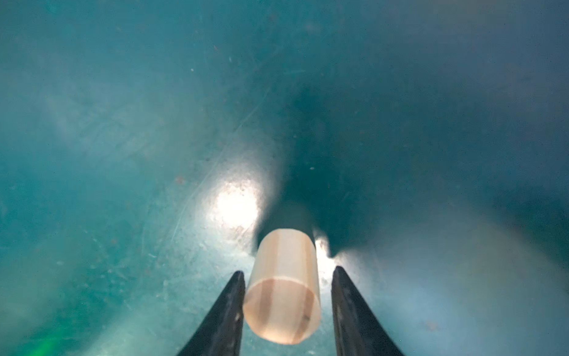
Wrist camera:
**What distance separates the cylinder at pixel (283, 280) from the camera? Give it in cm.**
It's about 7.8 centimetres away.

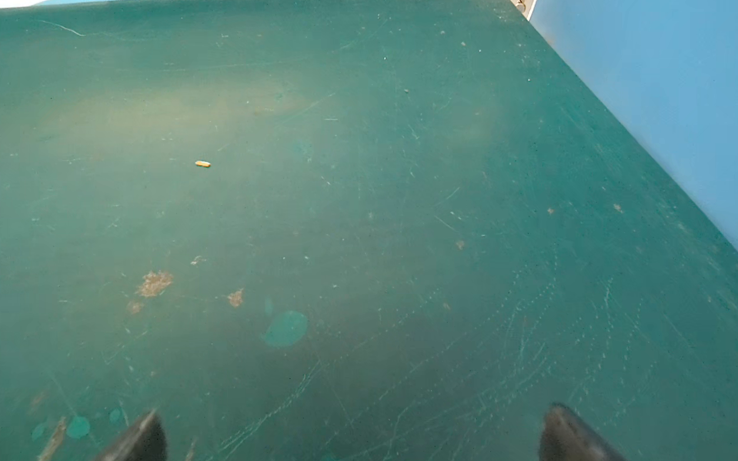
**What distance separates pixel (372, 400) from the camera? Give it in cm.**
It's about 16.5 centimetres away.

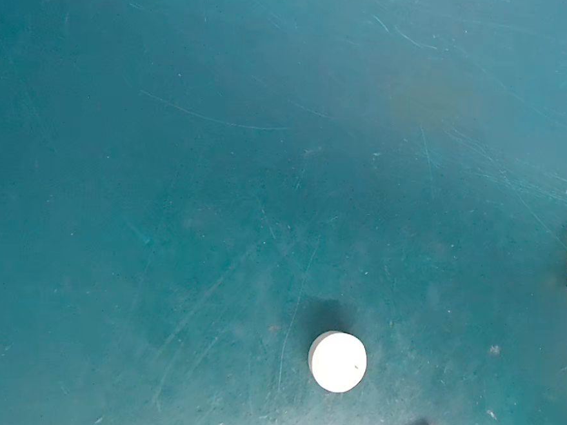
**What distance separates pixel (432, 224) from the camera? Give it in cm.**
It's about 27.9 centimetres away.

